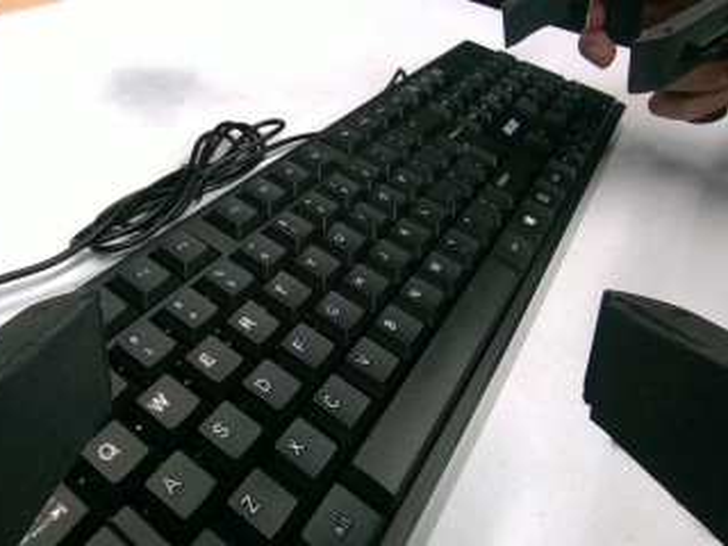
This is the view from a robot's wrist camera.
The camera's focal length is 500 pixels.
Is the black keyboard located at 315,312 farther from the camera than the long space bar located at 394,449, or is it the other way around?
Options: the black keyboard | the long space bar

the black keyboard

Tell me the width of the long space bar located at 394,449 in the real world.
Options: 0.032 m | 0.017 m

0.017 m

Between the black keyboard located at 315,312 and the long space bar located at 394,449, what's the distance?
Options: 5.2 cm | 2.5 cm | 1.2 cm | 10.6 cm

5.2 cm

